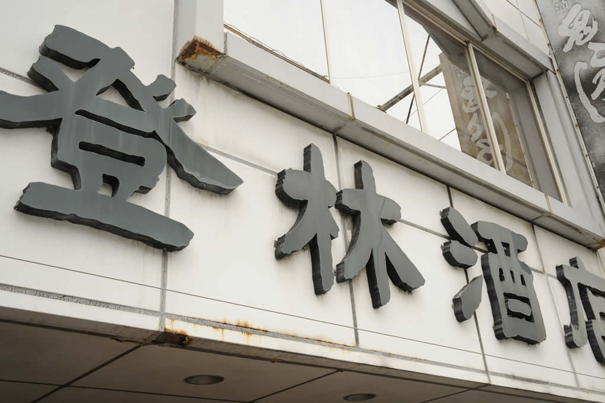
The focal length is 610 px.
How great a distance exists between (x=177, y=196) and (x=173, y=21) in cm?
149

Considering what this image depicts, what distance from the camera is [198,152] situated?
4094mm

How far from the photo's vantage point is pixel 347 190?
498 cm

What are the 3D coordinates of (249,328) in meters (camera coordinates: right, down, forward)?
(-0.34, 0.81, 3.91)

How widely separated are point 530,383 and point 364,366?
2.24 m

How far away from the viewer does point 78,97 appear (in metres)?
3.66

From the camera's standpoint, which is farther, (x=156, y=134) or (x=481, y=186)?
(x=481, y=186)

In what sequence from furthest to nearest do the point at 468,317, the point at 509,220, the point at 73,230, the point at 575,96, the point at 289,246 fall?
the point at 575,96 → the point at 509,220 → the point at 468,317 → the point at 289,246 → the point at 73,230

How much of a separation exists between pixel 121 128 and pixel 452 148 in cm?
358

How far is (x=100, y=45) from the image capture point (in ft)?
12.8

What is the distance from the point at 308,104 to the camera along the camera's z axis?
5011 mm

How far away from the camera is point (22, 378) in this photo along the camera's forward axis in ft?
12.7

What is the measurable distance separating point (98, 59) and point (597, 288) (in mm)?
6377

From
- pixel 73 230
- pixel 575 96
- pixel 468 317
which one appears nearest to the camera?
pixel 73 230

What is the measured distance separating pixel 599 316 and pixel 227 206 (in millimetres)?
5219

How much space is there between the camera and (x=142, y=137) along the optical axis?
3.87 meters

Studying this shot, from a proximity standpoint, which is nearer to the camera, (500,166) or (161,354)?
(161,354)

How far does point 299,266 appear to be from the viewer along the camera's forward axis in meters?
4.44

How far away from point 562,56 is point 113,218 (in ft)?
23.8

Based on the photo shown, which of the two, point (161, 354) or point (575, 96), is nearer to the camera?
point (161, 354)

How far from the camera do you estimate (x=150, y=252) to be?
366 cm

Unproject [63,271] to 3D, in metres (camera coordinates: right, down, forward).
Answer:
(-1.28, 0.37, 3.27)

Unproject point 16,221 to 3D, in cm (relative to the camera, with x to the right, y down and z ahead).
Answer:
(-150, 10, 321)
